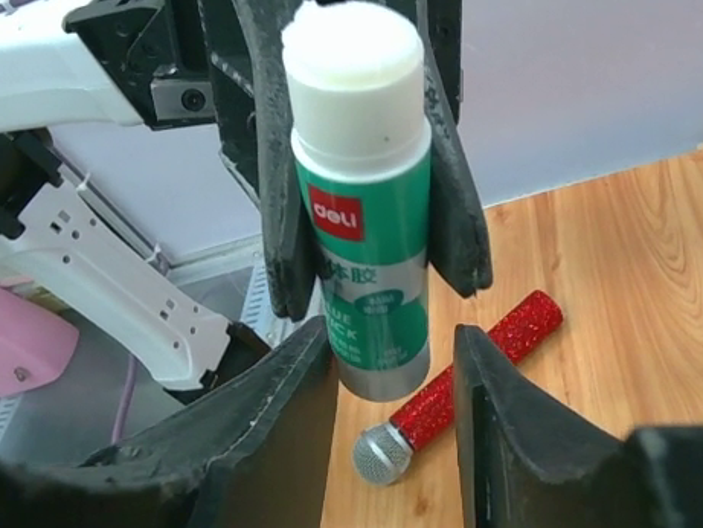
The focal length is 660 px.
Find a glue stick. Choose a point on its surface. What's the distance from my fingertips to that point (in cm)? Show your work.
Where the fingertips would meet: pixel (394, 332), depth ≈ 14.9 cm
Glue stick: pixel (353, 43), depth ≈ 8.5 cm
Forward = object depth - fingertip depth = 8.5 - 14.9 = -6.4 cm
Right of the fingertips ≈ -0.3 cm
Down from the fingertips ≈ -4.5 cm
Total distance = √(forward² + right² + down²) = √((-6.4)² + (-0.3)² + (-4.5)²) = 7.8 cm
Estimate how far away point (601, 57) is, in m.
0.69
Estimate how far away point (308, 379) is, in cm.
11.4
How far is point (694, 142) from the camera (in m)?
0.76
